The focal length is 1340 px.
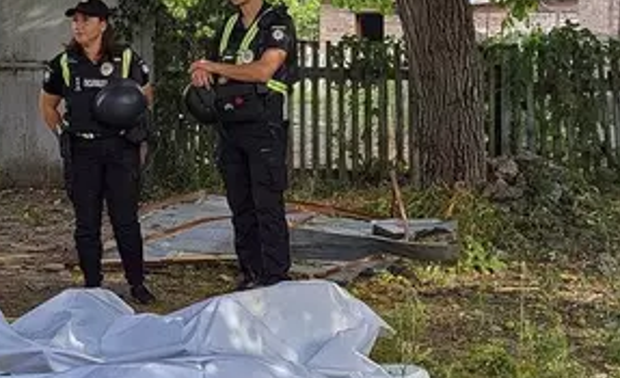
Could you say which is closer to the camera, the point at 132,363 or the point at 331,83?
the point at 132,363

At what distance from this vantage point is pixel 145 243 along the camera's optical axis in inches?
378

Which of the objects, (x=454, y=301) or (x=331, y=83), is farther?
(x=331, y=83)

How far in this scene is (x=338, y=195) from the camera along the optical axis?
13.1 metres

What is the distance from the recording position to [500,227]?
34.5ft

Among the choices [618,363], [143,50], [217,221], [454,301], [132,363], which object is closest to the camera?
[132,363]

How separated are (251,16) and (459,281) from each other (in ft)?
8.21

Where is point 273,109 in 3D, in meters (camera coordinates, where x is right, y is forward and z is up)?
(-0.22, 7.84, 0.47)

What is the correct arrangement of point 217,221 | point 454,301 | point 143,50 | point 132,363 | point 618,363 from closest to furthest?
point 132,363
point 618,363
point 454,301
point 217,221
point 143,50

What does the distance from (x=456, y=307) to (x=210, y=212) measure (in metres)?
2.96

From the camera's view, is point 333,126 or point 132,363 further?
point 333,126

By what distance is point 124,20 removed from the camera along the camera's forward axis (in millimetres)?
13352

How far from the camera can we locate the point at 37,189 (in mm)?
13752

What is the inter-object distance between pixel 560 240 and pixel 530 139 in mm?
3652

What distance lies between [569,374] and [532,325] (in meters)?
1.28

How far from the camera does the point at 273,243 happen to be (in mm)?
7967

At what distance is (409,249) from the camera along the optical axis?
372 inches

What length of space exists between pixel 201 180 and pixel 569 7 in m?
24.0

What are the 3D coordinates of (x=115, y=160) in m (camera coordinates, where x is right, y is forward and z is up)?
(-1.14, 7.85, 0.17)

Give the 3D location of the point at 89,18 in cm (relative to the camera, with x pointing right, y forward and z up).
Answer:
(-128, 776, 99)

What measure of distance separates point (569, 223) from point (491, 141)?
11.1 feet

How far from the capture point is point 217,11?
529 inches

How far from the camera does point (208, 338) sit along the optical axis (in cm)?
592
